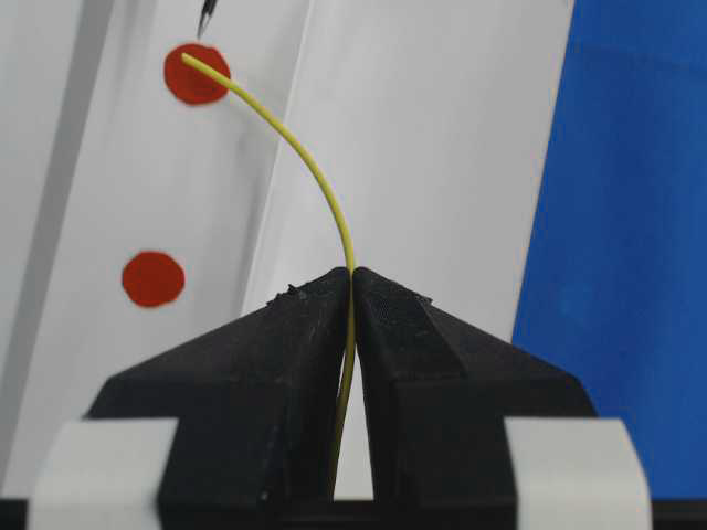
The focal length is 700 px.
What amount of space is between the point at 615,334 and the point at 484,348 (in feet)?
0.525

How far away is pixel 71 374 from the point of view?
0.639 ft

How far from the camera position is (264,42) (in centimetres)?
20.0

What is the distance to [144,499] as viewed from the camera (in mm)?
61

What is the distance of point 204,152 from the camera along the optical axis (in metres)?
0.198

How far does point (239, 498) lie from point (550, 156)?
195 mm

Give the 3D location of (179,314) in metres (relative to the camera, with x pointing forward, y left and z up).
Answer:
(0.197, 0.045, -0.015)

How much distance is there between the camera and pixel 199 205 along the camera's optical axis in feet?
0.648

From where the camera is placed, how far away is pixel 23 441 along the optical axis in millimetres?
194

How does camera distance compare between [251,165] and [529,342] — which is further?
[529,342]

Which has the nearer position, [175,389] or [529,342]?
[175,389]

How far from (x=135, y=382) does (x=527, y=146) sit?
178 mm

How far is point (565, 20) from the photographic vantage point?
8.81 inches

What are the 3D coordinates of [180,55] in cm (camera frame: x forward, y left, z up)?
(19.5, 4.5, 5.7)

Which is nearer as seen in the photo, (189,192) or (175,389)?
(175,389)

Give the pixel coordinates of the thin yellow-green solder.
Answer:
(324, 187)

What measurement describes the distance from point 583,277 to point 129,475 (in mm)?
198

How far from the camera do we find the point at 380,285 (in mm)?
139
